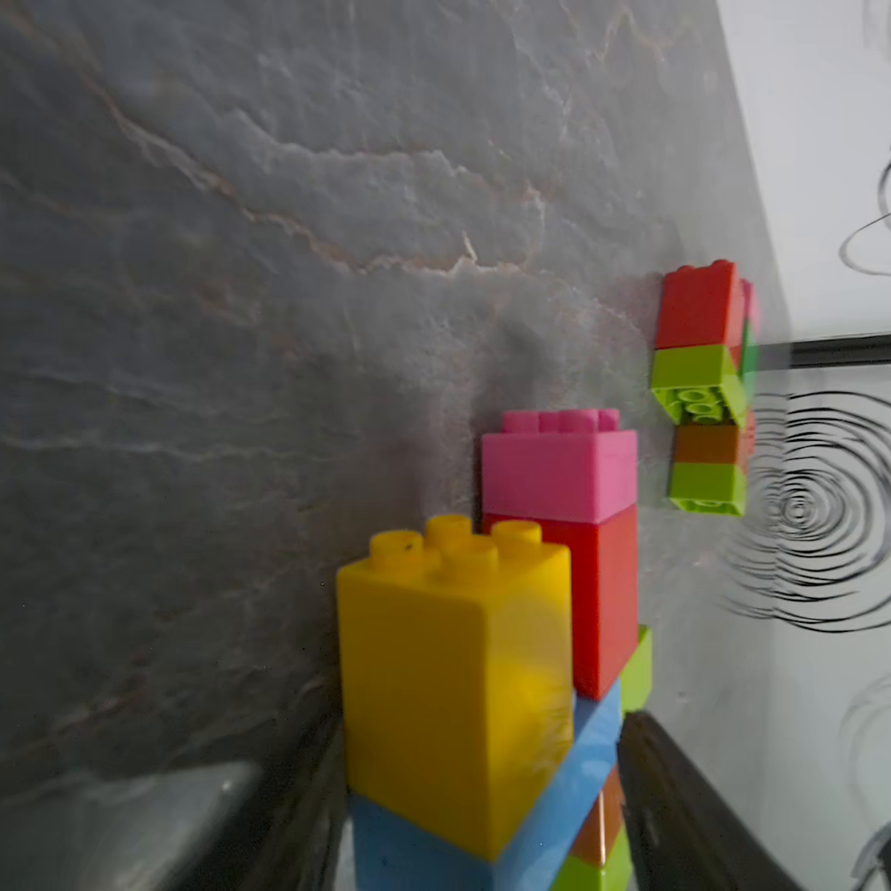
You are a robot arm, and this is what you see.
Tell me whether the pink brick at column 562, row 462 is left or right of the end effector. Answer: right
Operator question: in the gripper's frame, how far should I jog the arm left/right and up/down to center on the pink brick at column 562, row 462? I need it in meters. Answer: right 0.02m and up 0.03m
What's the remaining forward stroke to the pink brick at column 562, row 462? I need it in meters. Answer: 0.04m
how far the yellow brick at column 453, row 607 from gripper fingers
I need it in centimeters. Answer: 3cm
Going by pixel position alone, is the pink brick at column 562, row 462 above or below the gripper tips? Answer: above
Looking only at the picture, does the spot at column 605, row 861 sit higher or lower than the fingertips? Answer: lower
